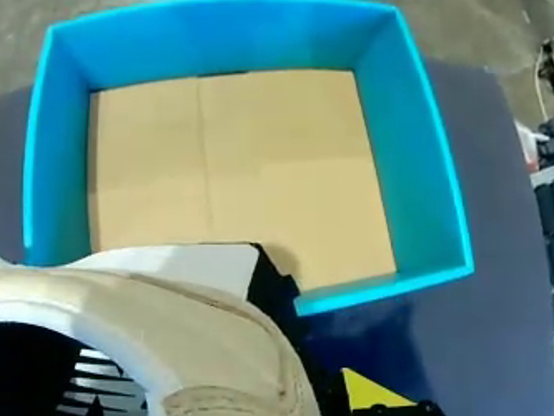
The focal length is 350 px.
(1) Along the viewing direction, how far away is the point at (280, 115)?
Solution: 0.427 meters
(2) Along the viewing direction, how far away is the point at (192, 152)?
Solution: 0.397 meters
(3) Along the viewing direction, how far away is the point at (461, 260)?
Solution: 0.286 meters
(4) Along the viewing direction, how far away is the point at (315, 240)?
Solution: 0.399 meters
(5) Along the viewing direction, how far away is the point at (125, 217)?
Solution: 0.368 meters
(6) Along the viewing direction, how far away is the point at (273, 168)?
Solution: 0.410 meters
